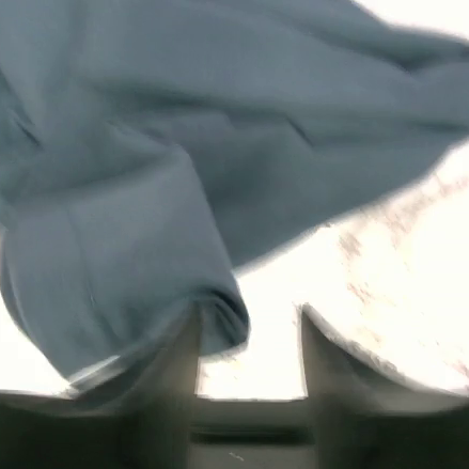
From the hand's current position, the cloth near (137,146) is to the left.
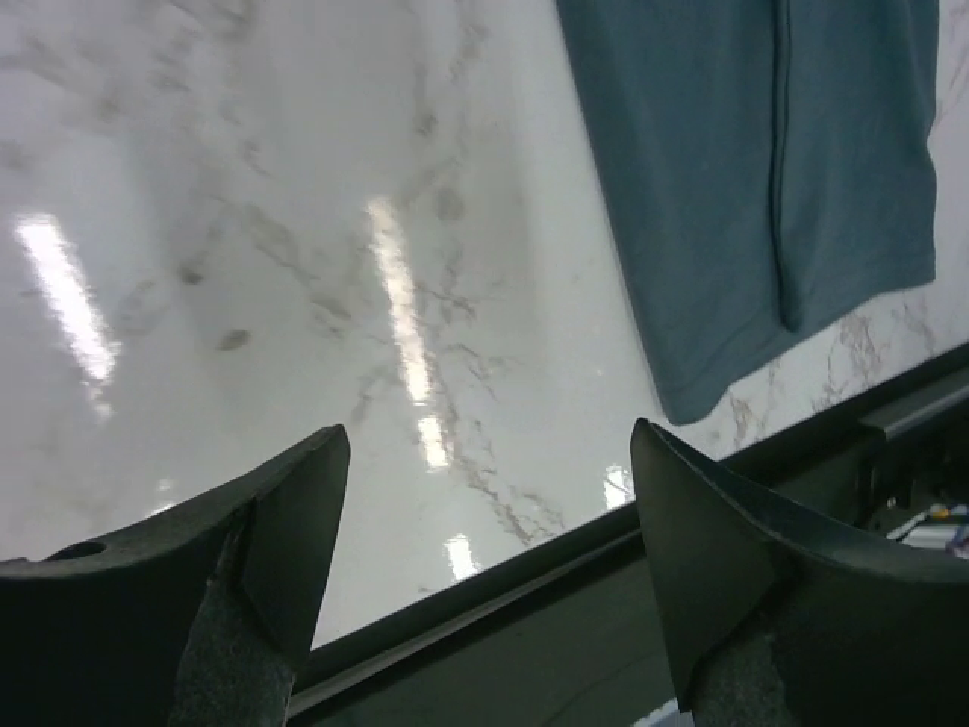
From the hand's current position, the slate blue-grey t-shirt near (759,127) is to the right.
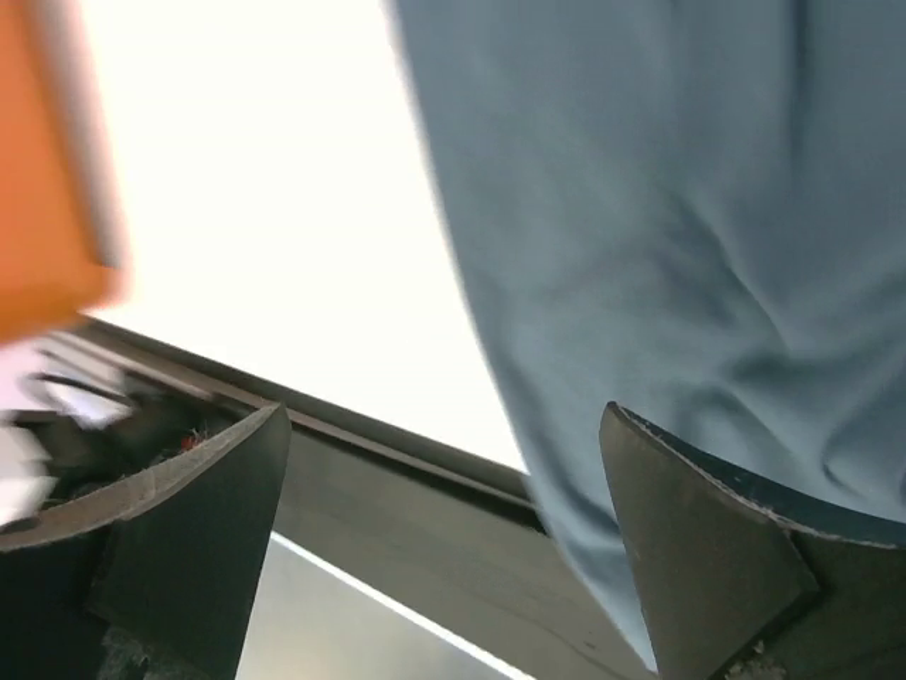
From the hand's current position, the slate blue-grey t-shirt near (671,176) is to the right.
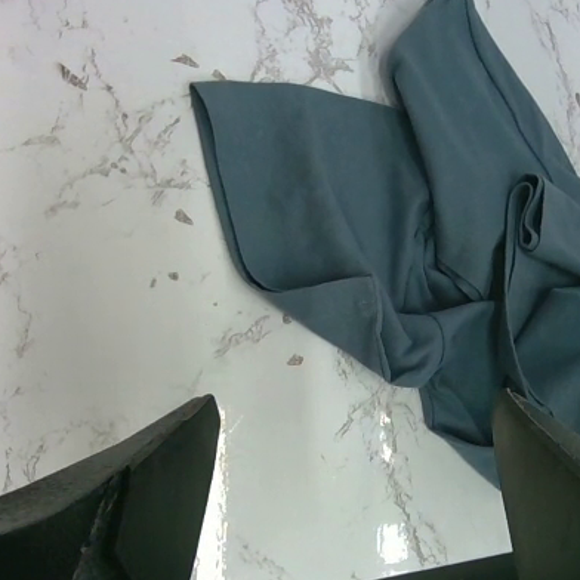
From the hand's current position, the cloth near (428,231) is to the right.
